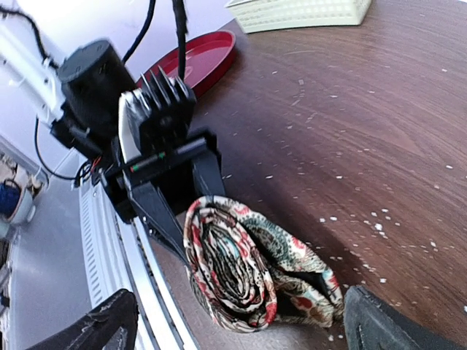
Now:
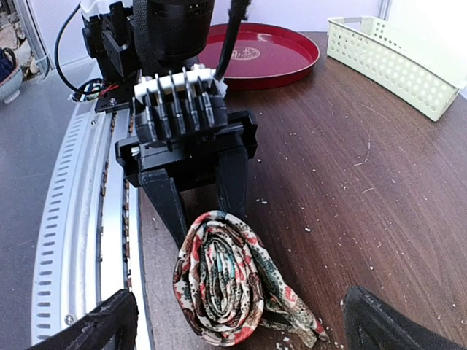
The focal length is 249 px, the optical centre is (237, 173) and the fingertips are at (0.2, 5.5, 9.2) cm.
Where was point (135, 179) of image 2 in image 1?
[127, 203]
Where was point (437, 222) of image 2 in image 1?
[392, 104]
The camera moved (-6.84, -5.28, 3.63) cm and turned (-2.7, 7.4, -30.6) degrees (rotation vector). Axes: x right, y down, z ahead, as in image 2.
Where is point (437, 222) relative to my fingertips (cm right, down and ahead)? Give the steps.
In image 1: (392, 104)
Lens distortion: too large to triangulate
Depth ≈ 21.6 cm
Right of the camera ≈ 22.9 cm
Down from the camera ≈ 5.7 cm
Offset = (right, down, depth) - fingertips = (22.9, 5.7, 21.6) - (0.2, 5.5, 9.2) = (22.7, 0.2, 12.4) cm
Would the fingertips close on that exact spot? no
